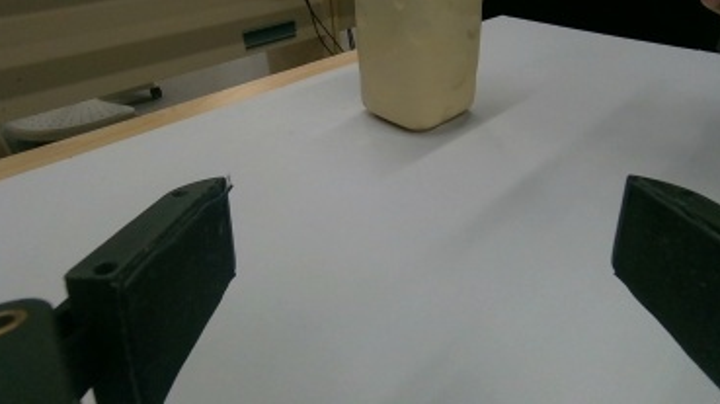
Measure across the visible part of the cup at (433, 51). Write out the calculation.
Actual span ~ 9.8 cm
Opposite edges: (358, 51), (479, 51)
Span in the image = 479 - 358 = 121 px
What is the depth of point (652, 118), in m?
0.357
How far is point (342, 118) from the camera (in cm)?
38.3
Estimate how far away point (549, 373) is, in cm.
17.3
